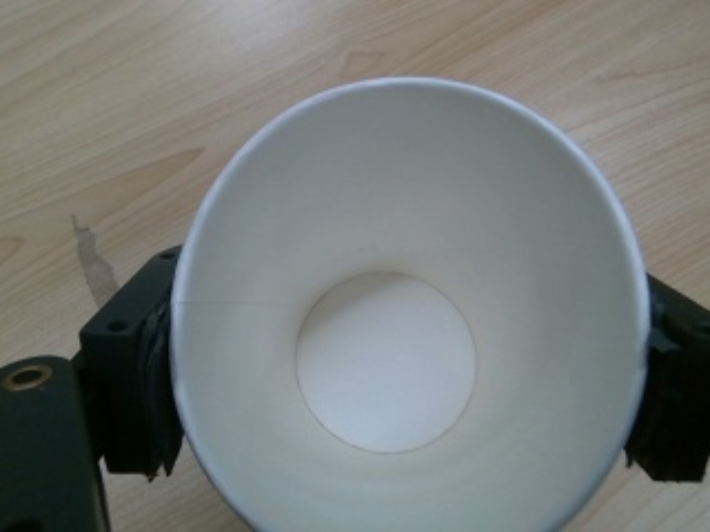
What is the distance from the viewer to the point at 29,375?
0.209ft

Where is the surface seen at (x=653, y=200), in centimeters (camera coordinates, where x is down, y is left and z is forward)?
(-2.4, -10.9, 18.1)

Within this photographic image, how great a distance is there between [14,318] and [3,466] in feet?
0.43

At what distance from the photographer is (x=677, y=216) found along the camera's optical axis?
179 mm

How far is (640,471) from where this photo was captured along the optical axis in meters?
0.15

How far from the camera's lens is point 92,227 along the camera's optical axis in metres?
0.17

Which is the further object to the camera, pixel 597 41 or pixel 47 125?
pixel 597 41

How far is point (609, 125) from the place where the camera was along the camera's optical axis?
0.19 meters

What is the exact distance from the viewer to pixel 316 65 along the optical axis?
7.71 inches

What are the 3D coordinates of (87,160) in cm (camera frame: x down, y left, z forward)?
(-4.0, 10.1, 17.7)

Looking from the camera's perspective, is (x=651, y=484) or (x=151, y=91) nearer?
(x=651, y=484)

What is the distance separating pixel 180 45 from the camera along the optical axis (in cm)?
19.7

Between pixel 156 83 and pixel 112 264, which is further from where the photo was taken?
pixel 156 83

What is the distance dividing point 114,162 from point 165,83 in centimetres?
4.0

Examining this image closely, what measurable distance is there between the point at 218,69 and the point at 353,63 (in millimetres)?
55

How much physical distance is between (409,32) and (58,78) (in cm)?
14.6

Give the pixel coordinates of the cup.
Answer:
(407, 322)

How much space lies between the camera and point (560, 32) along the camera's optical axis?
0.676ft
